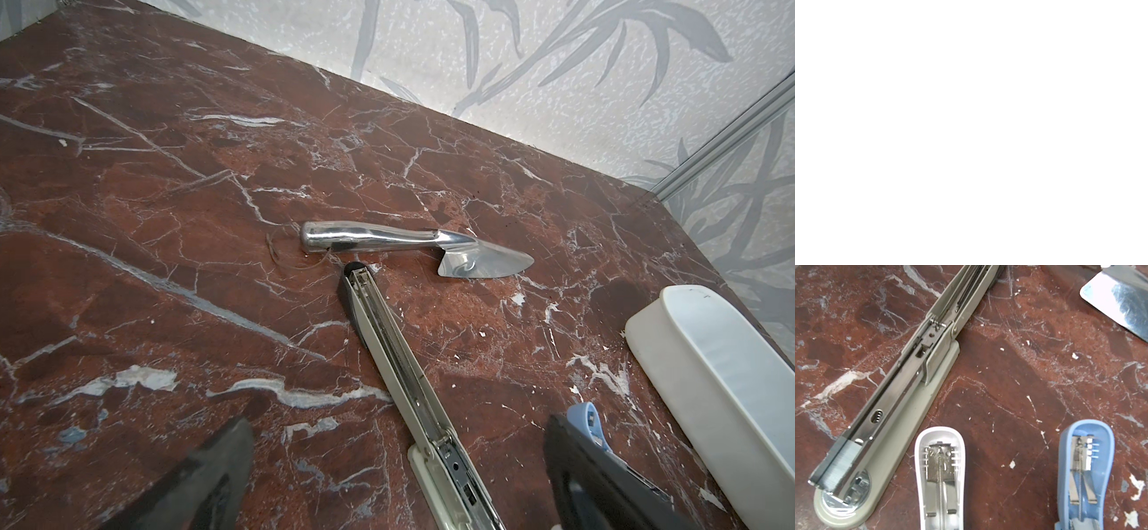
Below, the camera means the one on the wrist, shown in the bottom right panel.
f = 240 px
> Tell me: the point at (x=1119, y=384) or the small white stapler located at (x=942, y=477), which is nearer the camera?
the small white stapler located at (x=942, y=477)
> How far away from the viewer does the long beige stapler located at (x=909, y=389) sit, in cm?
around 15.8cm
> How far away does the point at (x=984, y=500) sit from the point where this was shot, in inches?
around 5.9in
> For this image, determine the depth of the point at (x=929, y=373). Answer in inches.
around 6.8in
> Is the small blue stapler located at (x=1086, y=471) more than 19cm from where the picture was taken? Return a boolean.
false
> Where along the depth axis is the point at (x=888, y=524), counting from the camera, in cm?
around 13.6cm
